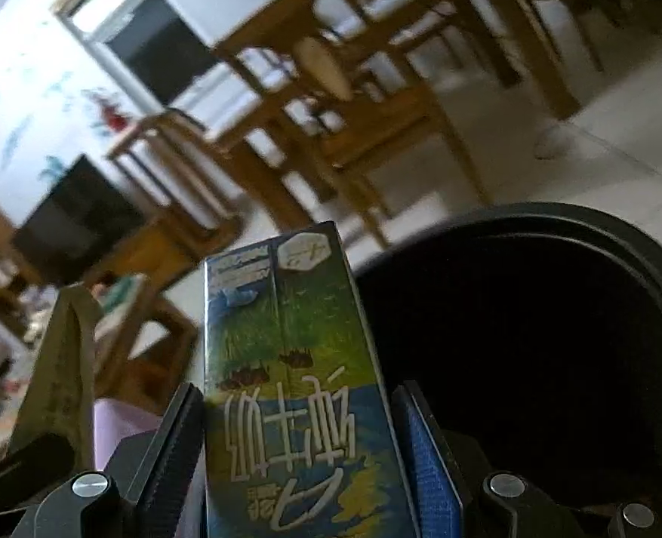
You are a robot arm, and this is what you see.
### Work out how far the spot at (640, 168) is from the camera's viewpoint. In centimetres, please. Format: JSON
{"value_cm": 128.9}

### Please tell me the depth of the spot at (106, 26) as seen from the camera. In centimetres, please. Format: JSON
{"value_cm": 317.0}

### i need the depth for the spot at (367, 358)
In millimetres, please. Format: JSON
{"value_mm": 120}

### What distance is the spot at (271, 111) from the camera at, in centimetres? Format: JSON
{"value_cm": 150.1}

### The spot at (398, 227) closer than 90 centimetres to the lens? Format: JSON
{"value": false}

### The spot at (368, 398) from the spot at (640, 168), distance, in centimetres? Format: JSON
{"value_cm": 160.8}

